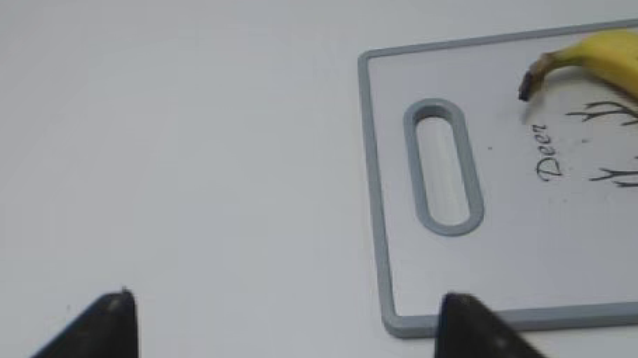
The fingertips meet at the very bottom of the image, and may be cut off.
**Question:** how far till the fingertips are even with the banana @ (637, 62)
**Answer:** 33.0cm

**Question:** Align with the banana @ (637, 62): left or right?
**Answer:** right

